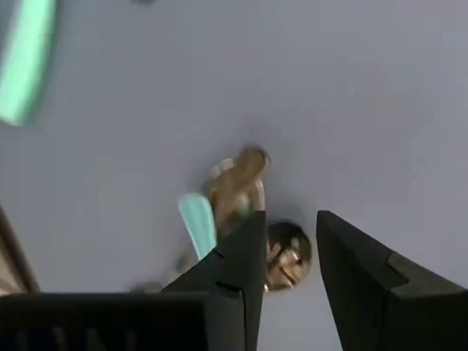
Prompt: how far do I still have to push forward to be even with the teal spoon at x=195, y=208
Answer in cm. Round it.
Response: 6 centimetres along the approach axis.

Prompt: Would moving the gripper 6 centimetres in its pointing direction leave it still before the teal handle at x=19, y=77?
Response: Yes

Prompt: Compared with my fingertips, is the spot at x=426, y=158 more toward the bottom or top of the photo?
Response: The spot at x=426, y=158 is nearer the top of the photo than the fingertips.

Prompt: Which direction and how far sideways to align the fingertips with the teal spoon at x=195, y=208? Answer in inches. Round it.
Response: It comes to 2 inches to the left.

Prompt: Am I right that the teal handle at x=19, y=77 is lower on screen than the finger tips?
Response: No.

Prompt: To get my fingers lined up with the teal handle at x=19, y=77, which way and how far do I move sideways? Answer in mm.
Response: It comes to 152 millimetres to the left.

